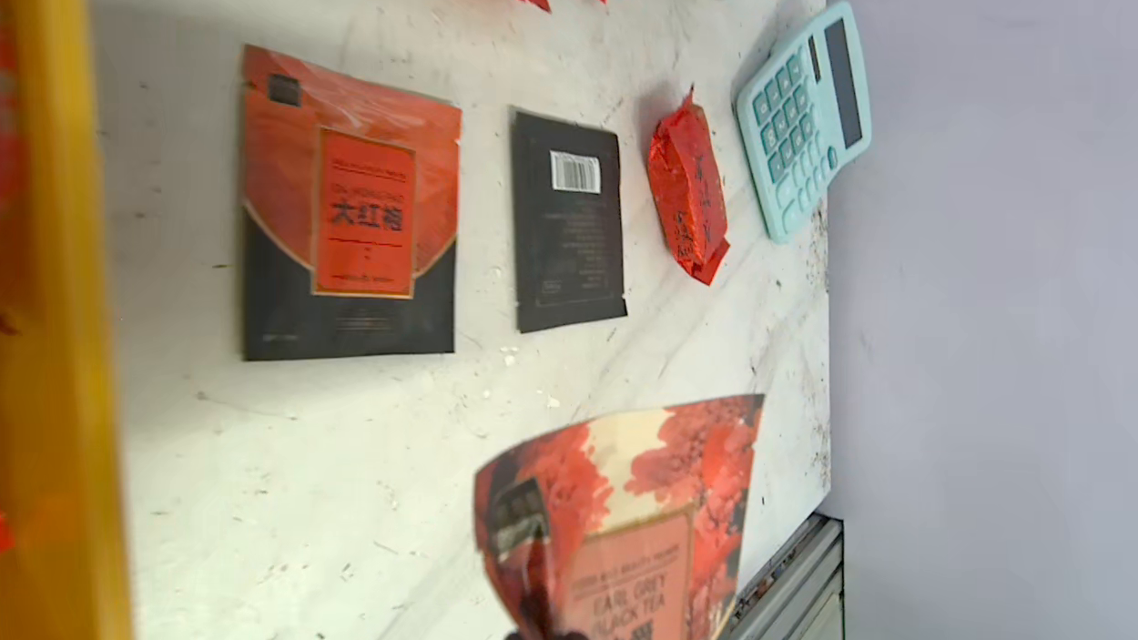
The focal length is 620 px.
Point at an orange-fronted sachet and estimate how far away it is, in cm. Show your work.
Location: (349, 208)
Opposite edges: (243, 202), (456, 202)
Span in pixels = 456 − 243 = 213 px
Real span ≈ 7.6 cm
Depth = focal length × real span / span in pixels = 620 × 7.6 / 213 = 22.1 cm
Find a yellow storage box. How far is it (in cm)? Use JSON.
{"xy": [74, 256], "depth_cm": 10.0}
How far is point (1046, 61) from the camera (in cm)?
48.0
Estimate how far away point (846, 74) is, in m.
0.488
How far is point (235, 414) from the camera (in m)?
0.183
